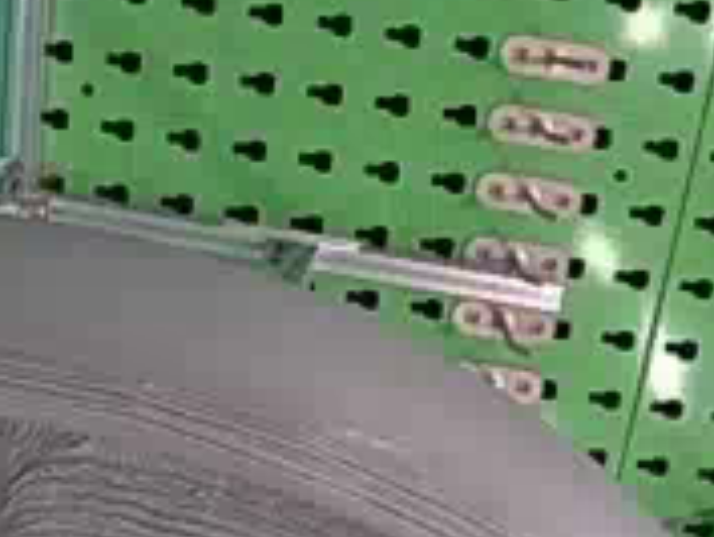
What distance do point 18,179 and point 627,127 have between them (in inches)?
17.58

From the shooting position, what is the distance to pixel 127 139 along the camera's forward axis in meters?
0.660

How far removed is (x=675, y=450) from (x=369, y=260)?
290mm

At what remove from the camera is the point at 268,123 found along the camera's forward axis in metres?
0.643

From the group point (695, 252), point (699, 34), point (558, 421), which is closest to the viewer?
point (699, 34)

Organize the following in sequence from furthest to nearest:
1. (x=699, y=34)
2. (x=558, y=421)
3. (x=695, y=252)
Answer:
1. (x=558, y=421)
2. (x=695, y=252)
3. (x=699, y=34)

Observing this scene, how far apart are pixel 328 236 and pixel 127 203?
0.157 meters

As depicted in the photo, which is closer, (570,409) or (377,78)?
(377,78)

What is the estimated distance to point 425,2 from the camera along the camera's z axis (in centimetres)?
61.1

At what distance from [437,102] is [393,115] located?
0.112 feet

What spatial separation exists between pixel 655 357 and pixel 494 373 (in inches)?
4.93

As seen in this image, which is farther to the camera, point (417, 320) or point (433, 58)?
point (417, 320)

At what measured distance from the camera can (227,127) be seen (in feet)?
2.119

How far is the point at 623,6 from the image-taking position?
2.027 feet

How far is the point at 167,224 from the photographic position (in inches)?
25.56

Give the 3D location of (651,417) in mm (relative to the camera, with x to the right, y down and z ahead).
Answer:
(232, 117, 681)

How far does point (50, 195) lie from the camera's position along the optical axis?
2.139ft

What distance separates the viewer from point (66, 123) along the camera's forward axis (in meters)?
0.666

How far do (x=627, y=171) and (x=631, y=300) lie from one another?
0.327ft

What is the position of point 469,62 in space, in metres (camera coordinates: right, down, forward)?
(0.082, -0.148, 0.619)

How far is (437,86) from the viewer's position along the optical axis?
2.055ft

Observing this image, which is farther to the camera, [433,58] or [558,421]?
[558,421]

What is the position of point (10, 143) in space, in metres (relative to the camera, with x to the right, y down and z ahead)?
(-0.253, -0.092, 0.643)
